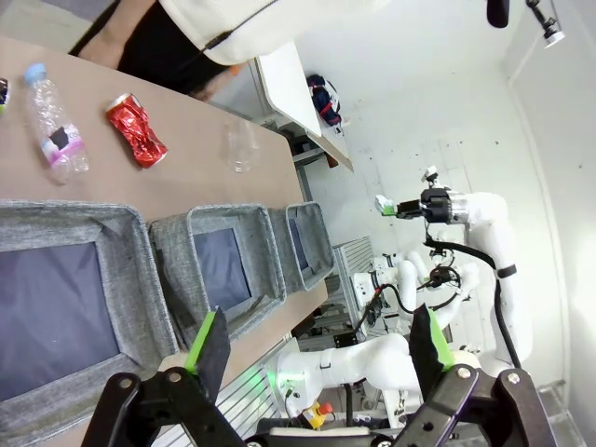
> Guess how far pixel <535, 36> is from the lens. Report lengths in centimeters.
194.4cm.
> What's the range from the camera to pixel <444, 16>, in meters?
2.080m.
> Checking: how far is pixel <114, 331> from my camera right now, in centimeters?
39.0cm.
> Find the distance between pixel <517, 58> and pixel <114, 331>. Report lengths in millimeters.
3637mm.
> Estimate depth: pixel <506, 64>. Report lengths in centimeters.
285.9cm.
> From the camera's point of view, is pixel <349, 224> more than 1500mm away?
Yes.
